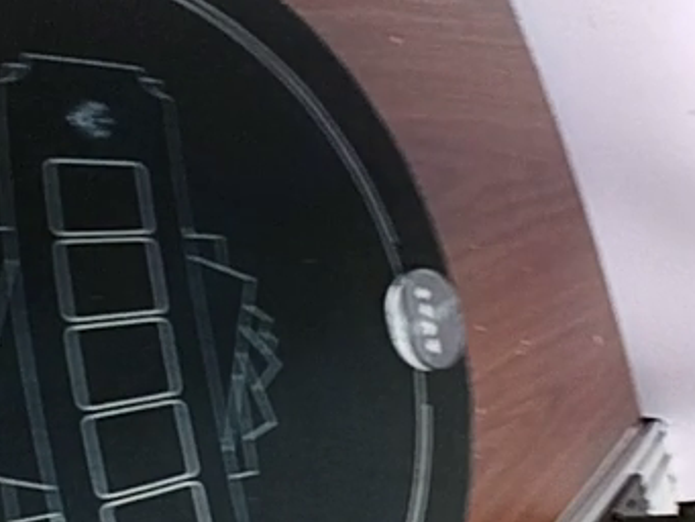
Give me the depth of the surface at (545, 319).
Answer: 54.5 cm
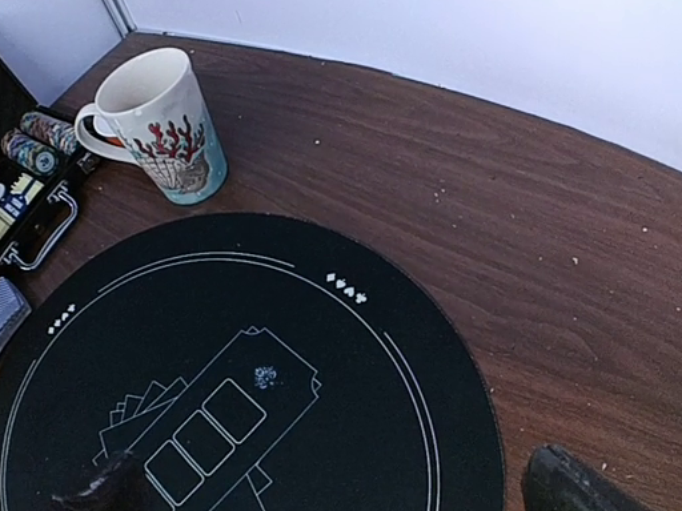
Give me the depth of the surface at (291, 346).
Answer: 35.1 cm
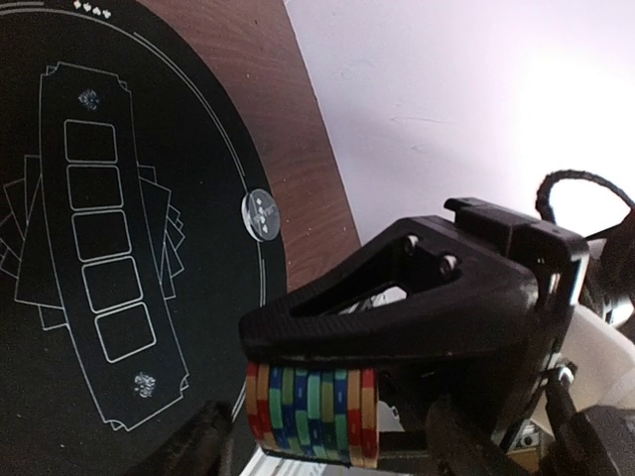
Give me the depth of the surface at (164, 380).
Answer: 22.2 cm
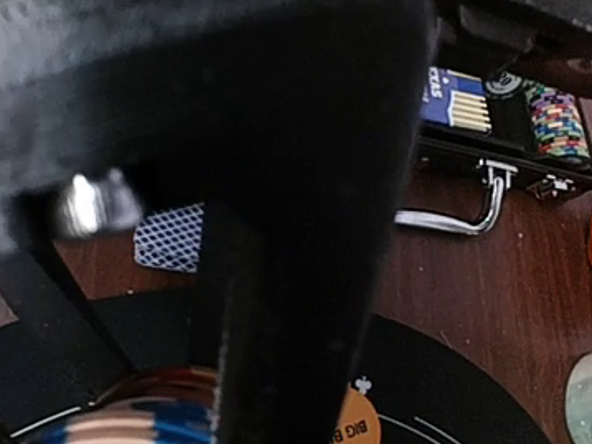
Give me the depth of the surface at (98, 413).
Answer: 7.2 cm
